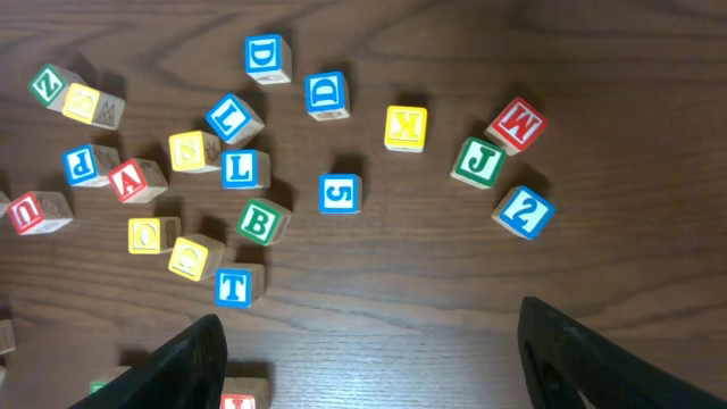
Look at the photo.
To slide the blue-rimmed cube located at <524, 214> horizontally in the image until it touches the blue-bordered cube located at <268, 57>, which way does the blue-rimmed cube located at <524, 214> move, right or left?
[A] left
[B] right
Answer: A
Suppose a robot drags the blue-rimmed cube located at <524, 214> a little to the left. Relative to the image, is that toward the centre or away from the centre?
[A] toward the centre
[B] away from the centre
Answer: A
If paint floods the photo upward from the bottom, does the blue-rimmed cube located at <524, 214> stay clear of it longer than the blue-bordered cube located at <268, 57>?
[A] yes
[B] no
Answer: B
